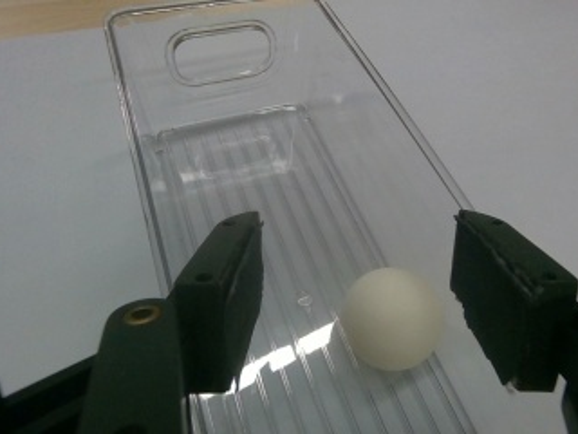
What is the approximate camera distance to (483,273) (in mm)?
84

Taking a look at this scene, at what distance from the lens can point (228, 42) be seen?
0.923 ft

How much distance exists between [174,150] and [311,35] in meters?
0.099

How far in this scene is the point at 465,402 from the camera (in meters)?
0.161

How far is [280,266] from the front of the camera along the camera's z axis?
19.3 centimetres

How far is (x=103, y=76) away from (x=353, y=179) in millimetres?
173

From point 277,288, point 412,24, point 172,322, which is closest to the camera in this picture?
point 172,322

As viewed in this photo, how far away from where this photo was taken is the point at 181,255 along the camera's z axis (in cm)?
19.5

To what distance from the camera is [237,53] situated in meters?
0.276

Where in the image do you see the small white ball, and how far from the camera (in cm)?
[389, 317], 14.1 cm

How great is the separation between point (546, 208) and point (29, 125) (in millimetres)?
302

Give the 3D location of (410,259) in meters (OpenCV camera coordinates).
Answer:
(0.063, 0.022, 0.197)

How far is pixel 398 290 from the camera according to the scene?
0.469 feet

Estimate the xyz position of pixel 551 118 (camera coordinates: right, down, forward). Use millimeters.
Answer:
(181, -68, 255)

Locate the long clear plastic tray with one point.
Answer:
(210, 136)

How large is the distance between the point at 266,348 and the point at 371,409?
0.051 metres

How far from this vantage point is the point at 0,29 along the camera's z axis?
1.010ft

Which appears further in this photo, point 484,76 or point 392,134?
point 484,76

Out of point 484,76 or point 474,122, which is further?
point 484,76
